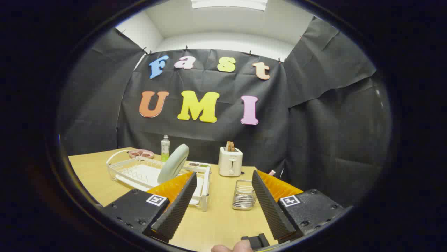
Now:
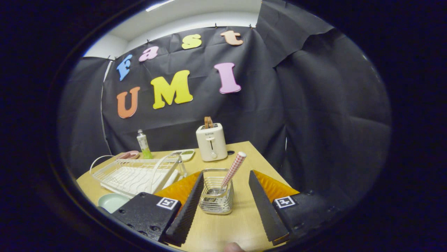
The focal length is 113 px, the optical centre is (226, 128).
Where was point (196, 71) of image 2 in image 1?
[225, 96]
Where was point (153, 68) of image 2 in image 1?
[186, 79]
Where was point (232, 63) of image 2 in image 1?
[256, 98]
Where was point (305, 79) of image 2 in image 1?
[311, 125]
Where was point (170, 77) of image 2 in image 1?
[200, 95]
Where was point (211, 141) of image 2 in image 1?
[232, 161]
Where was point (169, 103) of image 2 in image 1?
[194, 118]
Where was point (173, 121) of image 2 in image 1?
[193, 135]
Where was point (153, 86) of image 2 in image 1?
[182, 97]
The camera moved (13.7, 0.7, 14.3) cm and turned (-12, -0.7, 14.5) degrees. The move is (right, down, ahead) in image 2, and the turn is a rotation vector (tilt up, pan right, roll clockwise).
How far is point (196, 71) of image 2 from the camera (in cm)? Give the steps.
Same point in image 1: (225, 96)
Lens distortion: too large to triangulate
Estimated depth ≈ 79.0 cm
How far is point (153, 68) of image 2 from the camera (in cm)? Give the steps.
Same point in image 1: (186, 79)
Lens distortion: too large to triangulate
Estimated depth ≈ 71.2 cm
